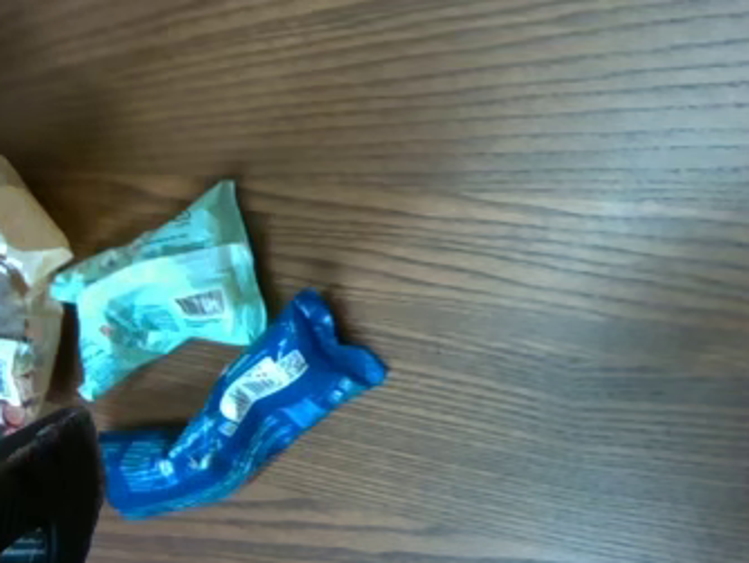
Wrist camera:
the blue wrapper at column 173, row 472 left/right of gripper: Left.
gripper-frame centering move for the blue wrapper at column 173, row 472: 134 millimeters left, 202 millimeters down.
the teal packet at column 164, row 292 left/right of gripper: Left.
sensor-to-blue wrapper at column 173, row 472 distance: 350 millimeters.
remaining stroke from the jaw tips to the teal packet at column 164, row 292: 242 millimeters.
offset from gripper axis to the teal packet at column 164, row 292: 147 millimeters left, 136 millimeters down.
